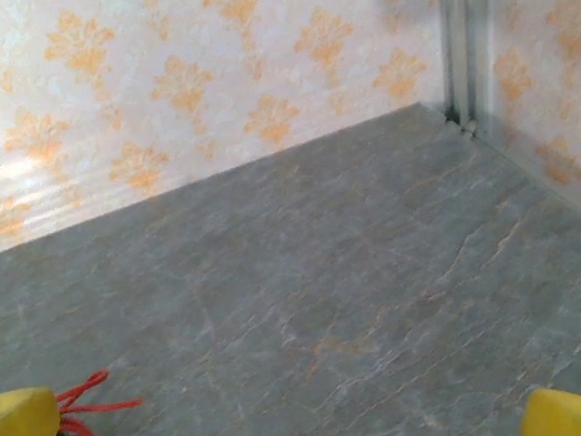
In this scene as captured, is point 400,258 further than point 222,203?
No

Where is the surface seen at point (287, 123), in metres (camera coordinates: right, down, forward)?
(-0.003, -0.098, 0.509)

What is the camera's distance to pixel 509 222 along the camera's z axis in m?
0.355

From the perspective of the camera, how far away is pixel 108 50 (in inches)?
16.95

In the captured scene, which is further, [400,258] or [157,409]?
[400,258]

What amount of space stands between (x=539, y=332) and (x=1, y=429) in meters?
0.277

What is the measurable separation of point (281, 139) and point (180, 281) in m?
0.200

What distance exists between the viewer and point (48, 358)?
0.354 m

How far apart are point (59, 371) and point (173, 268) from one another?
0.113m

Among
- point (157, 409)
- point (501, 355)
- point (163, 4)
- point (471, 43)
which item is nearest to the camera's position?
point (501, 355)

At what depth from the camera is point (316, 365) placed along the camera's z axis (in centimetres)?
29.5

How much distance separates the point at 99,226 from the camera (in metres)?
0.486

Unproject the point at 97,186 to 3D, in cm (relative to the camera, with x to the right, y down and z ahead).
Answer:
(-19.4, -3.2, 48.9)

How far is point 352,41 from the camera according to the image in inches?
19.07

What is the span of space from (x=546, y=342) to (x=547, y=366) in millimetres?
16

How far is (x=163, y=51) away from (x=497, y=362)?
0.369m

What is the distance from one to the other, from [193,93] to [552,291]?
34.7cm

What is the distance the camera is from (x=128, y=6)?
418 mm

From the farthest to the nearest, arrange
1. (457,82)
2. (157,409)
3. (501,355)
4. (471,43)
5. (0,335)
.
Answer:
(457,82)
(471,43)
(0,335)
(157,409)
(501,355)

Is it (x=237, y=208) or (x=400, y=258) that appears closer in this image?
(x=400, y=258)

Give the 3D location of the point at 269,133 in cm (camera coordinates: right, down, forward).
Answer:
(-2.2, -8.7, 51.0)

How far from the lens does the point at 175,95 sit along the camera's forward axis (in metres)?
0.465

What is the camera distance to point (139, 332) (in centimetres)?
35.3
